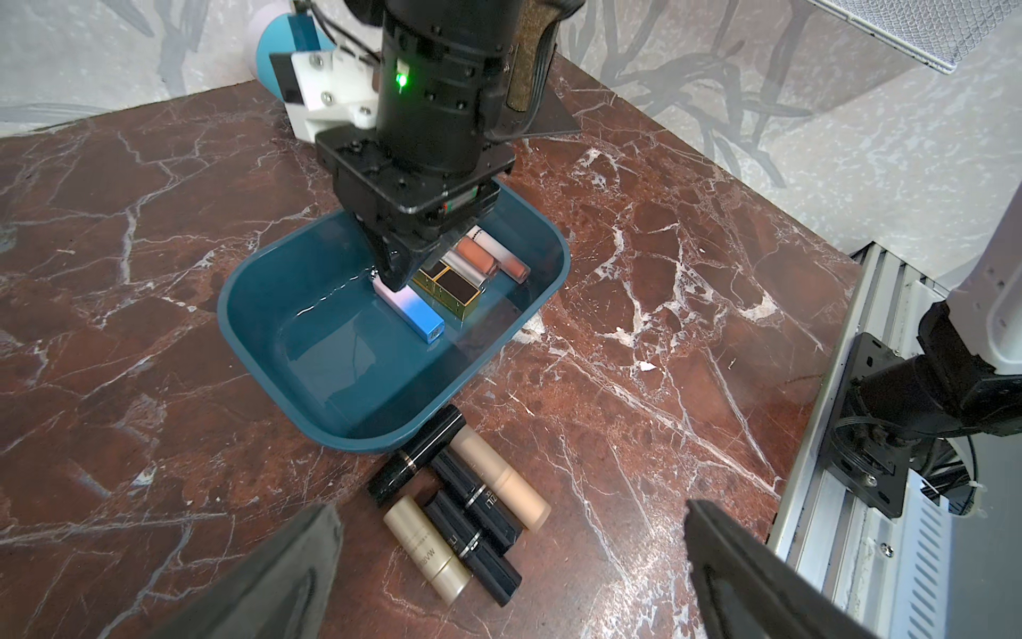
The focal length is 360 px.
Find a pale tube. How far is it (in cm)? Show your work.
Location: (495, 471)
Opposite edges: (457, 434), (543, 522)
Apparent size = sqrt((543 - 457)^2 + (522 - 434)^2) = 123 px
Actual size ≈ 8.3 cm
Distance = focal length * actual size / apparent size = 360 * 8.3 / 123 = 24.3 cm
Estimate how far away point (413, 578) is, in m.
0.231
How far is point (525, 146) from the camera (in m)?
0.495
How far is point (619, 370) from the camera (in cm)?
34.2
